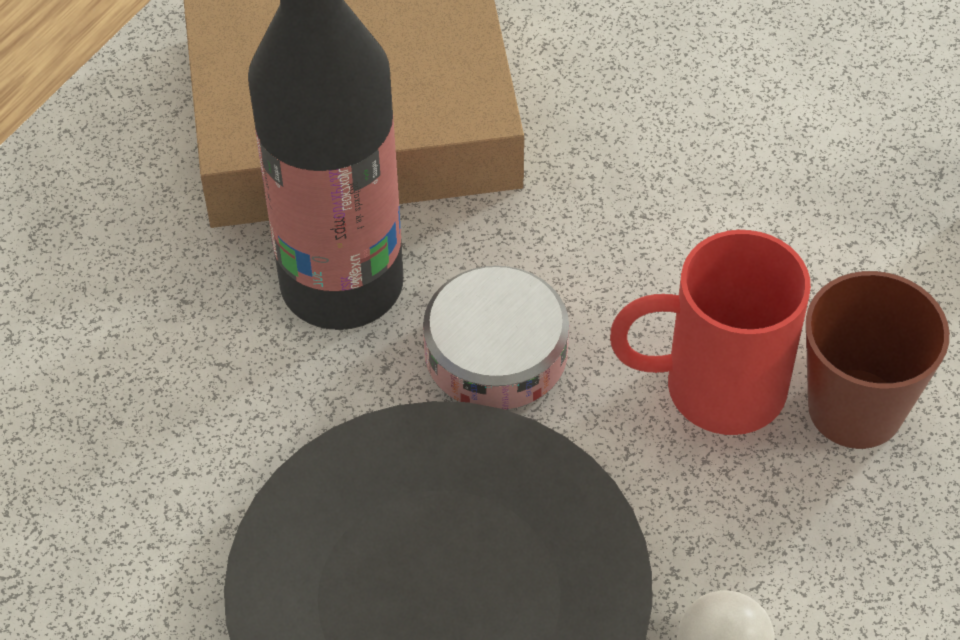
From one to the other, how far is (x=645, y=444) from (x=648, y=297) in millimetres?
98

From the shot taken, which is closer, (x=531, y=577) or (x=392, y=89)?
(x=531, y=577)

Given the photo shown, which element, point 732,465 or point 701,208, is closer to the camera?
point 732,465

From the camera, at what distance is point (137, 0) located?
92.06 inches

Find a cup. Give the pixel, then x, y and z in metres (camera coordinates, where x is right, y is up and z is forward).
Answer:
(872, 348), at (0.228, -0.017, 1.153)

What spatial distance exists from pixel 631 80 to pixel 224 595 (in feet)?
1.49

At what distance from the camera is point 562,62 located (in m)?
1.31

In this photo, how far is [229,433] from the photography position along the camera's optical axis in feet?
3.78

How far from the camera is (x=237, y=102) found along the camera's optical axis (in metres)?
1.23

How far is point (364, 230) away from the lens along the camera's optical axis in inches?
44.16

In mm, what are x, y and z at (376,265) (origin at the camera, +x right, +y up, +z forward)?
(-60, 32, 1155)

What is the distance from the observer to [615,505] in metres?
1.10

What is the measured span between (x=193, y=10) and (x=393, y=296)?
9.39 inches

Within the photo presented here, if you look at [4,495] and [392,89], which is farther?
[392,89]

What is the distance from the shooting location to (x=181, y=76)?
131.0cm

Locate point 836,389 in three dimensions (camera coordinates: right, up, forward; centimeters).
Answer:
(19.5, -3.8, 108.9)

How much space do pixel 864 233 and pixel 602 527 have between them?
0.901 feet

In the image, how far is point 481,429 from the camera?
3.714 ft
